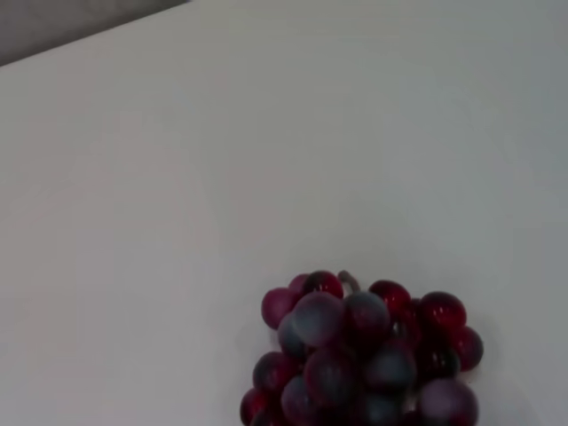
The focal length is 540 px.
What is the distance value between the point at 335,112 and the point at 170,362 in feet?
0.54

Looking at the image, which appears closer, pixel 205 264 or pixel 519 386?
pixel 519 386

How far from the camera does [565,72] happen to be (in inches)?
11.83

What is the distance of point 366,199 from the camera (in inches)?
10.96

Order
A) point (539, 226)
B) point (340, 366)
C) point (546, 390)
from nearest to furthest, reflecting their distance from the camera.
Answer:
point (340, 366) → point (546, 390) → point (539, 226)

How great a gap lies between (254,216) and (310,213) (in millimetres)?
29

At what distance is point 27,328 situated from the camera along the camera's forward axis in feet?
0.88

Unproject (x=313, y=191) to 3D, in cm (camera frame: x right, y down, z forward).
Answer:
(1.9, -1.3, 28.5)

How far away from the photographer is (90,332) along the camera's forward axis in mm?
261

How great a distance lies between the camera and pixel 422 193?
10.86 inches

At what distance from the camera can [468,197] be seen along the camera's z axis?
10.66 inches

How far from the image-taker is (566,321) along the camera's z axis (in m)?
0.23

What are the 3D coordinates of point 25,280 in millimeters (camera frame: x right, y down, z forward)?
(-131, 34, 283)

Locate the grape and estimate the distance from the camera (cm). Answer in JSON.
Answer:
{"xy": [364, 356], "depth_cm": 19.1}

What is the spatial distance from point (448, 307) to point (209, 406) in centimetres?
11.0

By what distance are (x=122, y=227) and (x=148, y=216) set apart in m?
0.01

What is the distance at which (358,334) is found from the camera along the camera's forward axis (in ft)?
0.62

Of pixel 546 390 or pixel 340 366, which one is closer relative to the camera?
pixel 340 366
